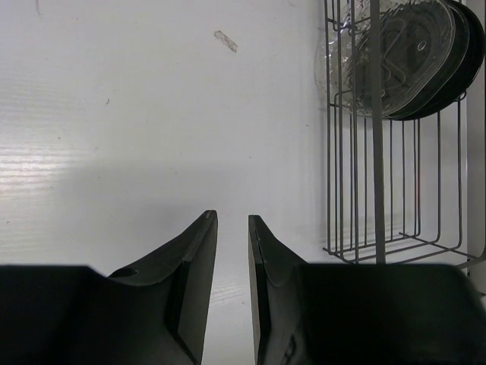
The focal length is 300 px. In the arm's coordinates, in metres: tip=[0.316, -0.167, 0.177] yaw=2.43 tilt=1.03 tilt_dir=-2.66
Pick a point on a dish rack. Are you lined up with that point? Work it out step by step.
Dish rack: pixel (396, 199)
Spot straight below the gripper: (149, 207)
Error right in the picture ≈ 0.393 m
Error up in the picture ≈ 0.007 m
Picture right, in the arm's axes = (cos(yaw), sin(yaw)) = (cos(2.43), sin(2.43)) = (-0.757, 0.653)
Picture up, in the arm's axes = (-sin(yaw), cos(yaw)) = (-0.653, -0.757)
Move = error right × picture right + error up × picture up = 0.393 × (-0.757, 0.653) + 0.007 × (-0.653, -0.757) = (-0.302, 0.251) m
Goal = tip + move = (0.316, -0.167) + (-0.302, 0.251) = (0.014, 0.084) m
Length of the move = √((-0.302)² + 0.251²) = 0.393 m
Lined up (within 0.02 m)? 0.393 ≥ 0.02, so no
